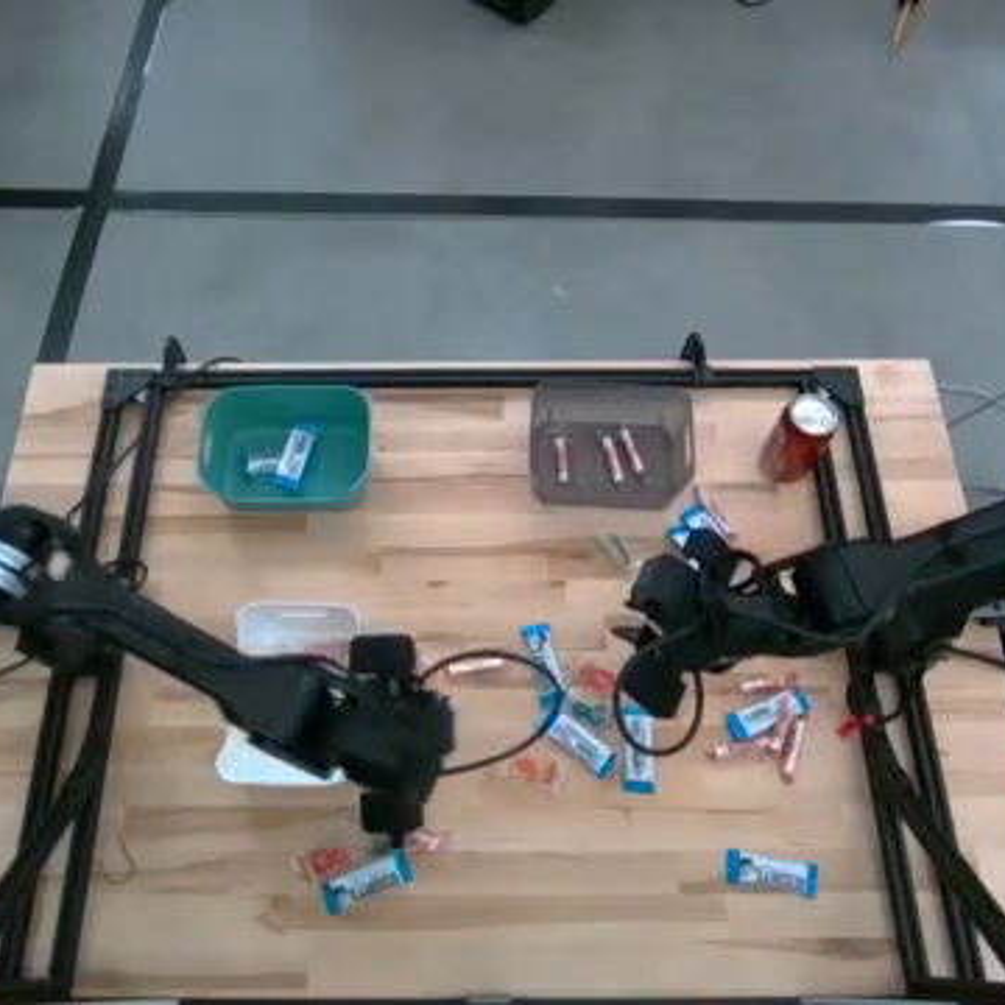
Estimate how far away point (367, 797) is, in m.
0.86
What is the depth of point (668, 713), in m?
0.81
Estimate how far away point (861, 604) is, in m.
0.70
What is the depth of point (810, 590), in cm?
72.4
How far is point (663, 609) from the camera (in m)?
0.78
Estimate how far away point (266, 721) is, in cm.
70.0
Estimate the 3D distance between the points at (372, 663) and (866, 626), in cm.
45.0
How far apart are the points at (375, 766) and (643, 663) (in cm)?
25.9
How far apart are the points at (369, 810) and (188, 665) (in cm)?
27.0
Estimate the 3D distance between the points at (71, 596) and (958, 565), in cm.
66.9
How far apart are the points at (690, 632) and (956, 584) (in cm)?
31.8
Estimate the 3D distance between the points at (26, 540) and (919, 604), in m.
0.82
